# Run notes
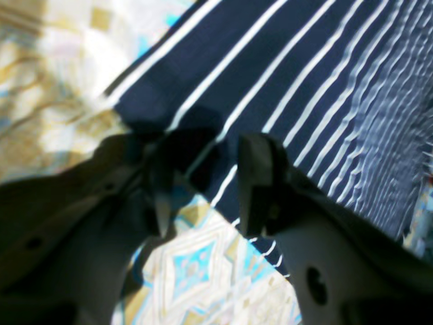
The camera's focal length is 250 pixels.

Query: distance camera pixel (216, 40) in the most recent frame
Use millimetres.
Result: ~122 millimetres
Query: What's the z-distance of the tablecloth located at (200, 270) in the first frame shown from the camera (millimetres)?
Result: ~145 millimetres
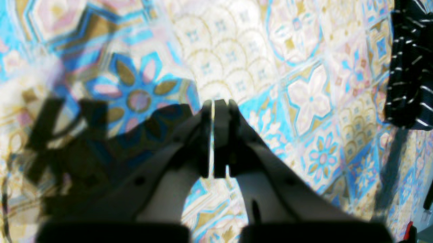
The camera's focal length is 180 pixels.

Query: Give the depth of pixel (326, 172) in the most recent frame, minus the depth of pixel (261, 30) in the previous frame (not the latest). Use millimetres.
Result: 121 millimetres
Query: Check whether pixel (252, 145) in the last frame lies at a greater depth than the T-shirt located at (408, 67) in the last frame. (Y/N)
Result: N
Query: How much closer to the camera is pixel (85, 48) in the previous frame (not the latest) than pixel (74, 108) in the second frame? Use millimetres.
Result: 34 millimetres
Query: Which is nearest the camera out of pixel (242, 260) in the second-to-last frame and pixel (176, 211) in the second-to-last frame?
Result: Pixel (176, 211) in the second-to-last frame
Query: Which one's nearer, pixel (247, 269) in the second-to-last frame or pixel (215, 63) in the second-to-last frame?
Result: Pixel (215, 63) in the second-to-last frame
